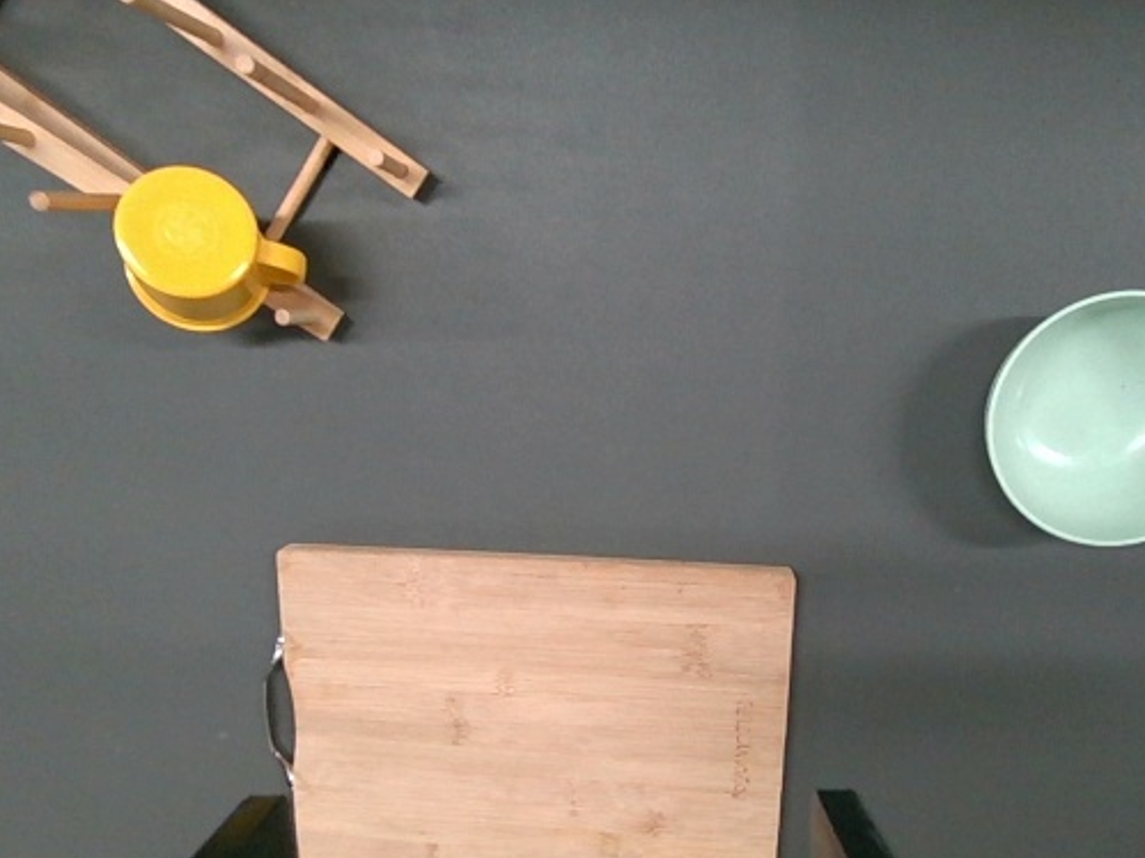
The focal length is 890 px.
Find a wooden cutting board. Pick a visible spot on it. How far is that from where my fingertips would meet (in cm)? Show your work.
Where the fingertips would meet: pixel (556, 850), depth ≈ 16.4 cm
Wooden cutting board: pixel (526, 723), depth ≈ 57.9 cm
Forward = object depth − fingertip depth = 57.9 − 16.4 = 41.5 cm
Right of the fingertips ≈ -4.6 cm
Down from the fingertips ≈ 7.4 cm
Distance = √(forward² + right² + down²) = √(41.5² + (-4.6)² + 7.4²) = 42.4 cm
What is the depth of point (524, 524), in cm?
56.3
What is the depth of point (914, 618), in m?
0.549
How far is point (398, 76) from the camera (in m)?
0.515
